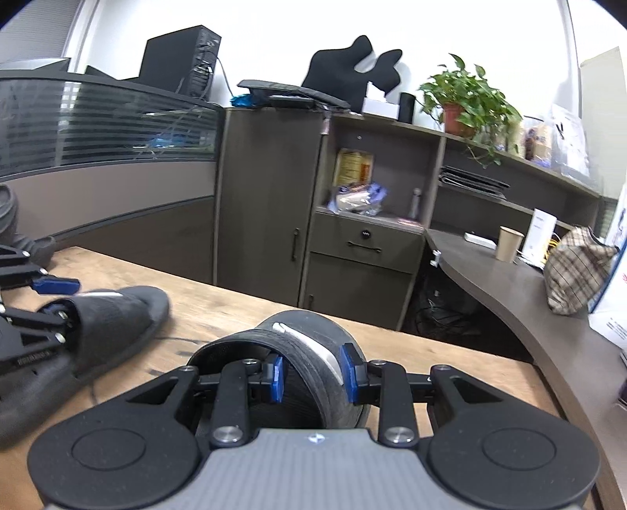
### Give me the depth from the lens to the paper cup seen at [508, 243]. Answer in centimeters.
That's 71.3cm.

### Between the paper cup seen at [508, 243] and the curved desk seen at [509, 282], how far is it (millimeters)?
Just about 231mm.

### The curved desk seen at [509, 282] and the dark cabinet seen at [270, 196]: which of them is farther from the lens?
I'd go with the dark cabinet.

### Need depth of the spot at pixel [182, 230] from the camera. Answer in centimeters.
98.2cm, roughly.

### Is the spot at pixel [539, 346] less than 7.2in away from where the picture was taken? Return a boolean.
false

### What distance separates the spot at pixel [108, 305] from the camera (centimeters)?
Around 21.4cm.

